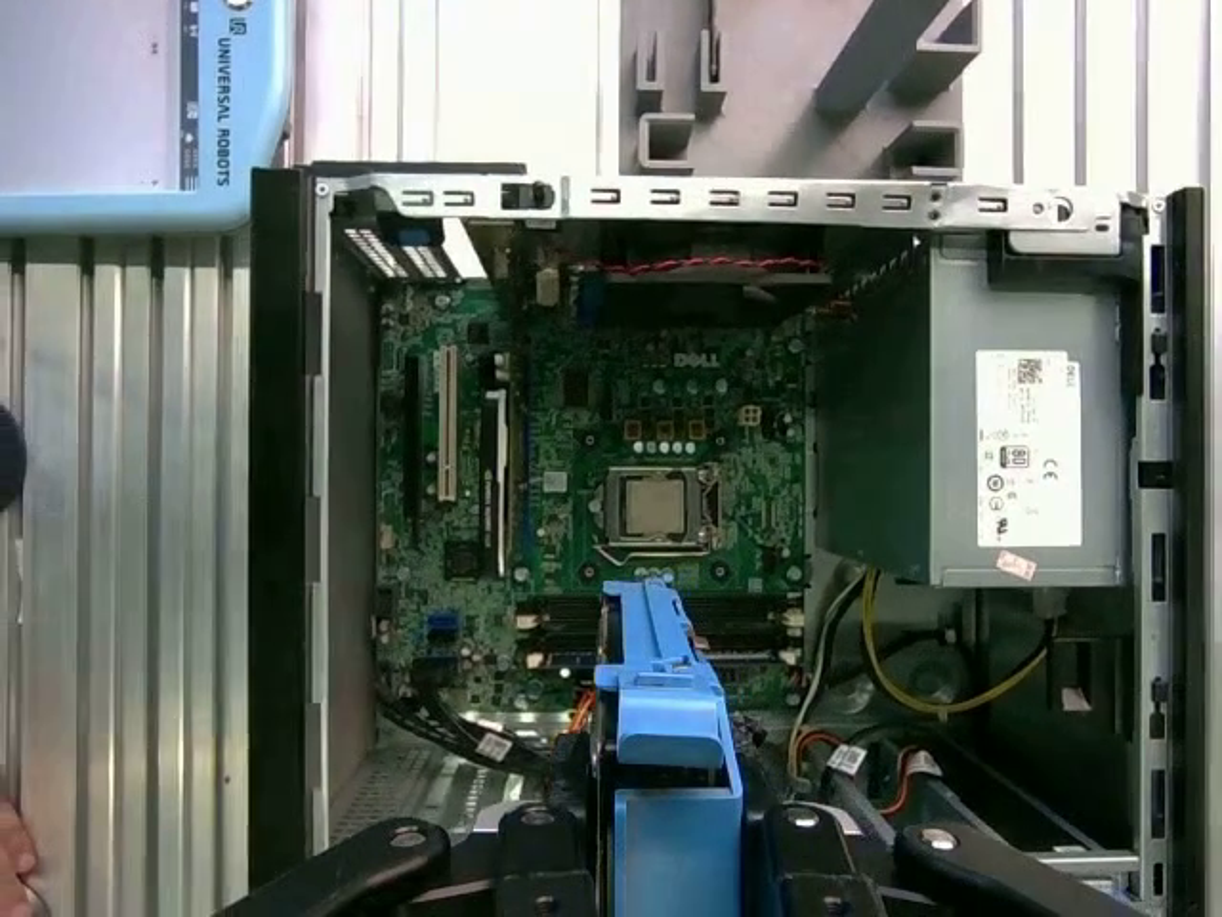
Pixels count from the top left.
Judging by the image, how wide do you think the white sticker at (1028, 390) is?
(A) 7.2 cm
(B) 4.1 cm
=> B
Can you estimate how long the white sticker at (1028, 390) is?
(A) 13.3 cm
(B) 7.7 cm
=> B
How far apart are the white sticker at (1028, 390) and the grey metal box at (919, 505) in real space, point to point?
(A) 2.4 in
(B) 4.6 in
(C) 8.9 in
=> A
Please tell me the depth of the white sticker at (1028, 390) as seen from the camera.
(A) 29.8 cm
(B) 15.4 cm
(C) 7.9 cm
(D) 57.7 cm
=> A
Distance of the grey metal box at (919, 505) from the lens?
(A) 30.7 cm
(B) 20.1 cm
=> A
